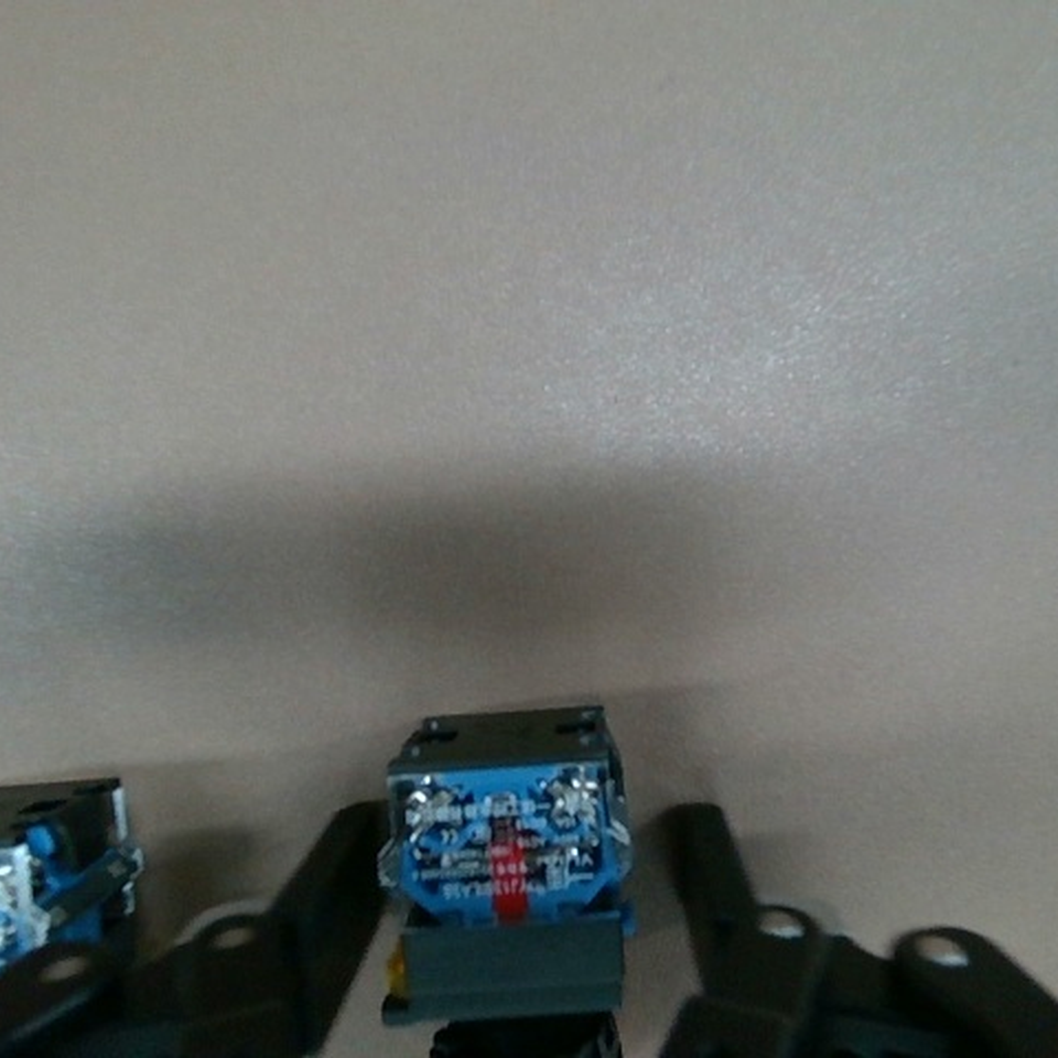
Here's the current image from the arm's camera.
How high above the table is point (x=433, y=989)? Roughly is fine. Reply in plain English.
Its height is 3 cm.

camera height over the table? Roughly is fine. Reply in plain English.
It's 15 cm up.

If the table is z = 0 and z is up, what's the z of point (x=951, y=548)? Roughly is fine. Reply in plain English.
Its height is 0 cm.

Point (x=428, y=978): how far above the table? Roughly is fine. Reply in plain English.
It's 3 cm up.

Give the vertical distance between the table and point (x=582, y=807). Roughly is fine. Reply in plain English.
Its height is 2 cm.

